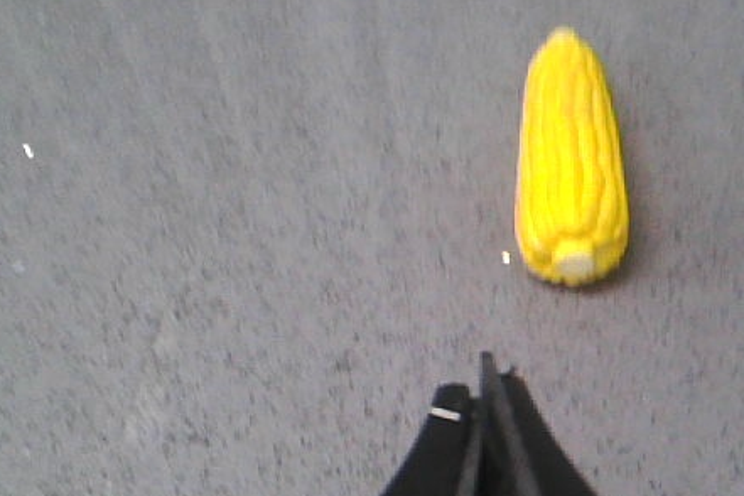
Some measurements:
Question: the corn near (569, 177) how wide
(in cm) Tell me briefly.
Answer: About 4.7 cm.

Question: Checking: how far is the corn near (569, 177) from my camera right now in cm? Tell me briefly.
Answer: 36.3 cm.

